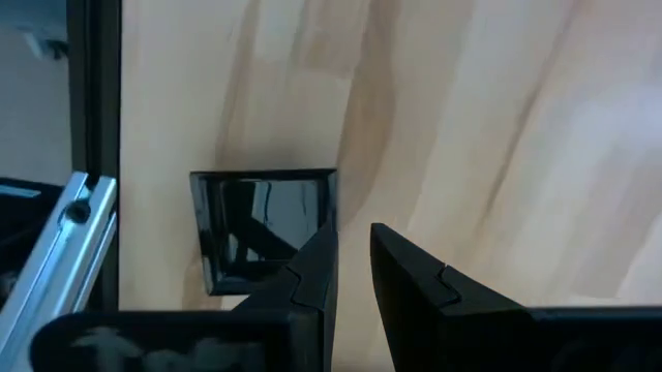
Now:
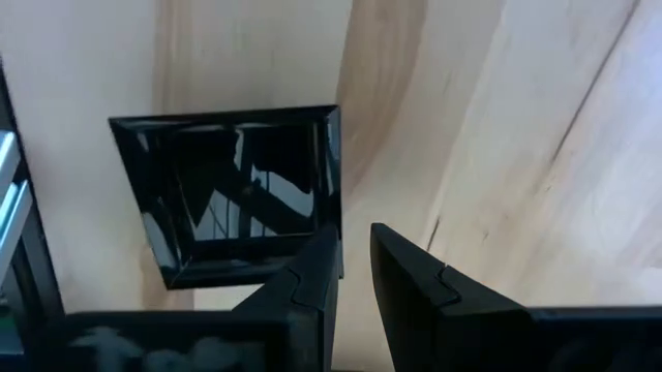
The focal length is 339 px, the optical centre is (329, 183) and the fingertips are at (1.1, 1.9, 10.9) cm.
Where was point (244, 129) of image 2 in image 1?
[274, 181]
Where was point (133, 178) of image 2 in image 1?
[200, 212]
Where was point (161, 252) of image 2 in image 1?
[207, 269]
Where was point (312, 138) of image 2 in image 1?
[318, 192]
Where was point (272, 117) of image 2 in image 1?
[292, 175]
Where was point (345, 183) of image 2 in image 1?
[341, 221]
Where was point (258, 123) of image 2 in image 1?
[282, 179]
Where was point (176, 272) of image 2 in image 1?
[213, 283]
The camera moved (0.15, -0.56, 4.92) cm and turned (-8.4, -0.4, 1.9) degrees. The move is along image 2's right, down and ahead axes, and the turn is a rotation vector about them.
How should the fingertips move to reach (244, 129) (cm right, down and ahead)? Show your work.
Same point in image 1: (274, 181)
Lens distortion: small
With the camera's turn undone = (274, 181) rotated by (8.4, 0.4, -1.9) degrees = (275, 133)
Parallax in x = 275 - 244 = 31 px
Pixels from centre = 275 - 329 = -54 px
Depth = (focal length · move right - pixels from centre · move ahead) / parallax = (339 · 0.15 - (-54) · 4.92) / 31 = (50.85 - (-265.68)) / 31 = 316.53 / 31 = 10.2 cm
Right of the camera = (x - centre x) · depth / focal length = (244 - 329) · 10.2 / 339 = -2.6 cm
Down from the camera = (y - centre y) · depth / focal length = (129 - 183) · 10.2 / 339 = -1.6 cm
From the fingertips = (right, down, depth) - fingertips = (-2.6, -1.6, 10.2) - (1.1, 1.9, 10.9) = (-3.7, -3.5, -0.7) cm
Between the fingers? no
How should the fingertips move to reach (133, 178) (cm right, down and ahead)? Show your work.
Same point in image 1: (200, 212)
Lens distortion: small
With the camera's turn undone = (200, 212) rotated by (8.4, 0.4, -1.9) degrees = (203, 166)
Parallax in x = 203 - 133 = 70 px
Pixels from centre = 203 - 329 = -126 px
Depth = (focal length · move right - pixels from centre · move ahead) / parallax = (339 · 0.15 - (-126) · 4.92) / 70 = (50.85 - (-619.92)) / 70 = 670.77 / 70 = 9.6 cm
Right of the camera = (x - centre x) · depth / focal length = (133 - 329) · 9.6 / 339 = -5.6 cm
Down from the camera = (y - centre y) · depth / focal length = (178 - 183) · 9.6 / 339 = -0.1 cm
From the fingertips = (right, down, depth) - fingertips = (-5.6, -0.1, 9.6) - (1.1, 1.9, 10.9) = (-6.7, -2.0, -1.3) cm
Between the fingers? no
